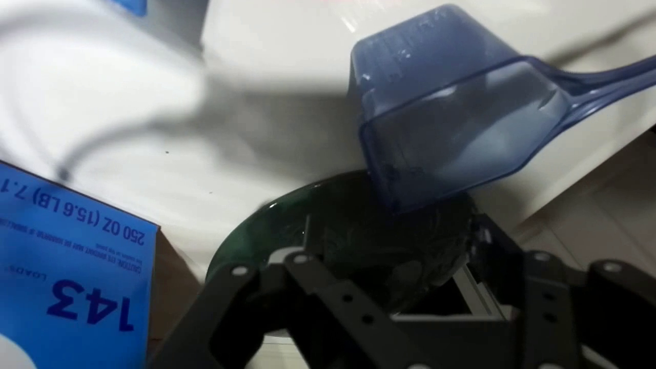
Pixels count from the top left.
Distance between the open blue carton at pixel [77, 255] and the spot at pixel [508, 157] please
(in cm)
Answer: 20.4 cm
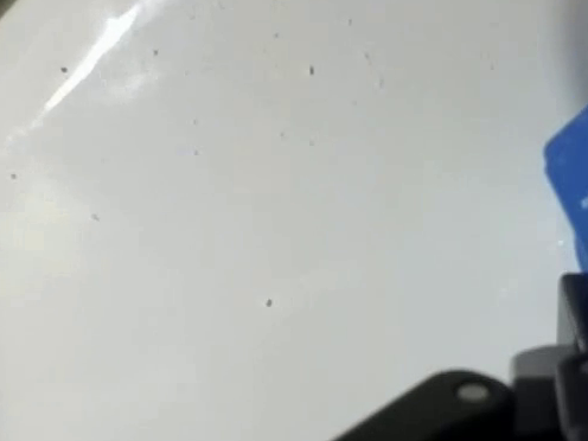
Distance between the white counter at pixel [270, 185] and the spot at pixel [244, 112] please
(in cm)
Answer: 1.9 cm
